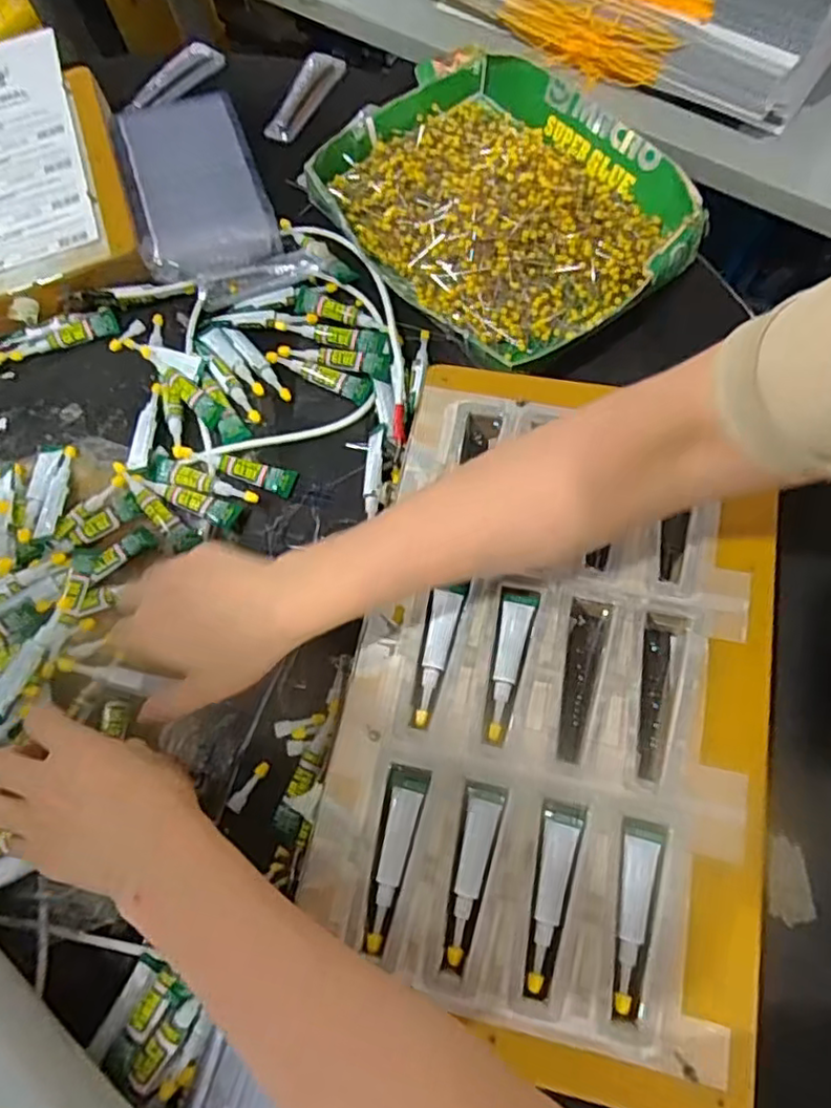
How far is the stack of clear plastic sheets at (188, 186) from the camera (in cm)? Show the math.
Edge pixels: (177, 100), (220, 273)
Physical size ≈ 14.9 cm
Size in the image = sqrt((220 - 177)^2 + (273 - 100)^2) = 178 px
Focal length ≈ 670 px
Distance from the camera = focal length * physical size / size in the image = 670 * 14.9 / 178 = 56.1 cm
